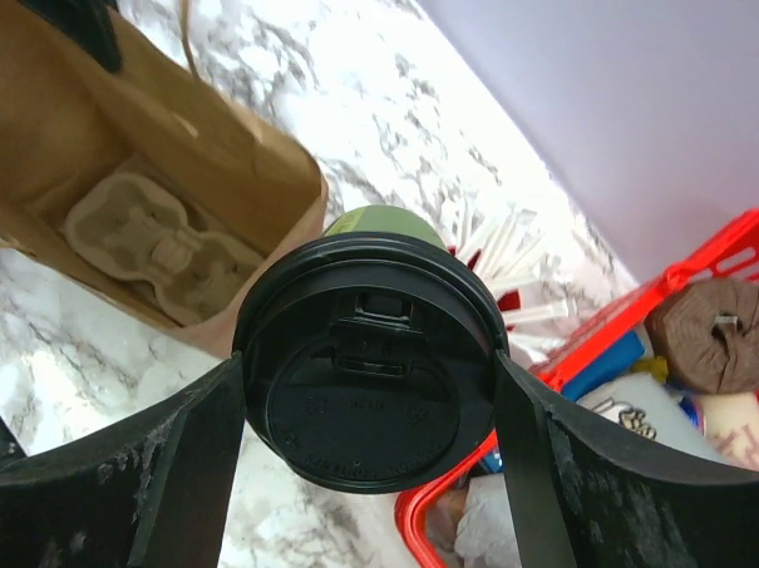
The lateral shift required before the jaws line up with the brown paper bag seen at <68, 119> is 281 millimetres to the left.
The remaining forward travel before the fingers are even with the brown paper bag seen at <68, 119> is 329 millimetres.
